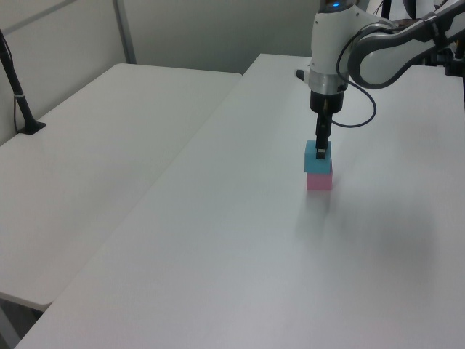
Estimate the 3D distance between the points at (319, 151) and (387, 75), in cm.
26.9
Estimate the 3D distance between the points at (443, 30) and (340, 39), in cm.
19.1
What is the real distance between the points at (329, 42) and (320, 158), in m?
0.279
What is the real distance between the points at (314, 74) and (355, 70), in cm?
13.0
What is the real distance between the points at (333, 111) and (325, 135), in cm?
5.7
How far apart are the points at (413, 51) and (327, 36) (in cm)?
17.2
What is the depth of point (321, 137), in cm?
100.3
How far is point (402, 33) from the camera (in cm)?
80.1
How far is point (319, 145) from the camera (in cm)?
101.7
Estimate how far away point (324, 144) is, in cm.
102.0
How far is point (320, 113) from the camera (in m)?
1.005
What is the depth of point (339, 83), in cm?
95.1
